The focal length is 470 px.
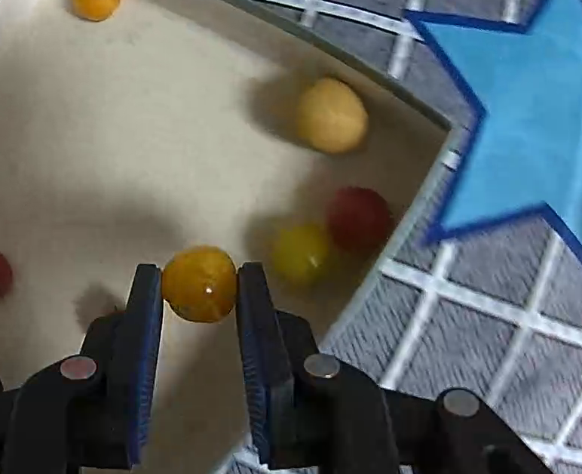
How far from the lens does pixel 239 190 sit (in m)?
0.17

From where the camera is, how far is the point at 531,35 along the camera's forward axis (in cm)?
15.4

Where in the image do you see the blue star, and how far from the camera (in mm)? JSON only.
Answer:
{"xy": [547, 116], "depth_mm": 152}

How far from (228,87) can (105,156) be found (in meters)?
0.06

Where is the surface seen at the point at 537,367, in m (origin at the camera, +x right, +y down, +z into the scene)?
(0.092, 0.050, 0.149)

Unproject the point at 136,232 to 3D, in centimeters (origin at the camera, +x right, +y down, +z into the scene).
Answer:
(-5.9, -0.1, 17.2)

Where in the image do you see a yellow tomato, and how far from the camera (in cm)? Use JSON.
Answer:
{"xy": [302, 253], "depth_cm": 14.7}

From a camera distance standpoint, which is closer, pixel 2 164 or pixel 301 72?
pixel 301 72

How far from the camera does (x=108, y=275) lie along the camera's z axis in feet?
0.57

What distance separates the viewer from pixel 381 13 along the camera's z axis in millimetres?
163

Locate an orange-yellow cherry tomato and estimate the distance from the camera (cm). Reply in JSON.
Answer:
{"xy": [198, 284], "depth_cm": 11.6}

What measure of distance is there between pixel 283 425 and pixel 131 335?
1.39 inches

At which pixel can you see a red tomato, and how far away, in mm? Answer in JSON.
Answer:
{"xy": [360, 220], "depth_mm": 144}

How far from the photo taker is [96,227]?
174 millimetres

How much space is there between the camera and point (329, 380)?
0.268 ft

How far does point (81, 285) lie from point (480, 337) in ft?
0.51

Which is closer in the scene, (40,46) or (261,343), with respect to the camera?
(261,343)

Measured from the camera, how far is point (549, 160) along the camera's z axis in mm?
152

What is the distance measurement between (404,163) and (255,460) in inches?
4.74

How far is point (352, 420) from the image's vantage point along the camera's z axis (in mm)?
72

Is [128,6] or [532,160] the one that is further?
[128,6]
